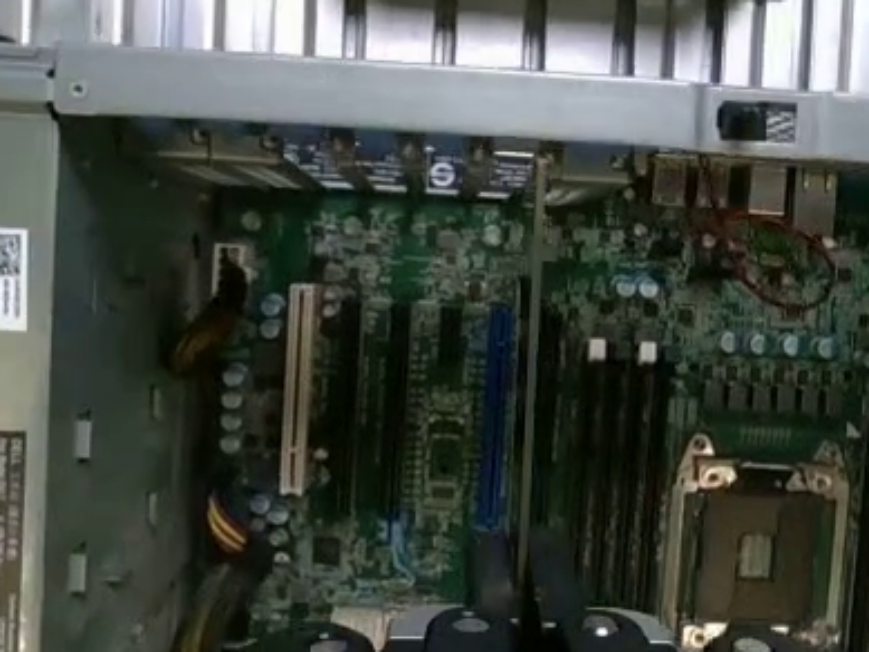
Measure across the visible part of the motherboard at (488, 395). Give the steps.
Actual size ≈ 27.8 cm
Edge pixels: (216, 388), (868, 407)
Size in pixels = √((868 - 216)² + (407 - 388)²) = 652 px
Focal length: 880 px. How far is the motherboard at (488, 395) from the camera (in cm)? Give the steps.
Distance from the camera = focal length × actual size / size in pixels = 880 × 27.8 / 652 = 37.5 cm
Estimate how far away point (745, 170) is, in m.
0.353
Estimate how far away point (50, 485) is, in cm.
22.8
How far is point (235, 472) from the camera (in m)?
0.370
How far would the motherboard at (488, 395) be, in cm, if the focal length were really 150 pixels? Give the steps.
Distance from the camera = focal length × actual size / size in pixels = 150 × 27.8 / 652 = 6.4 cm
